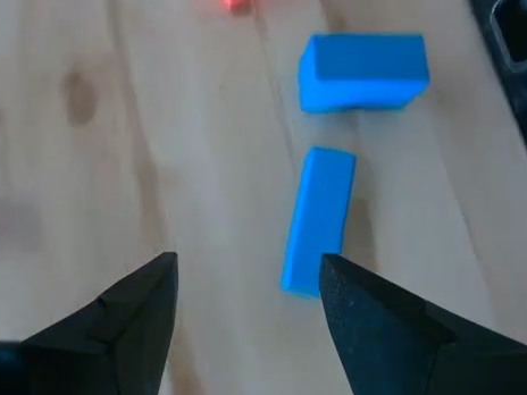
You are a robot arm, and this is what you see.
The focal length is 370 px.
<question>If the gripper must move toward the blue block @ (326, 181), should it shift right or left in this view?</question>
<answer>Right.</answer>
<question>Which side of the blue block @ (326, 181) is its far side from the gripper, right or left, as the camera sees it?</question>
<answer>Right.</answer>
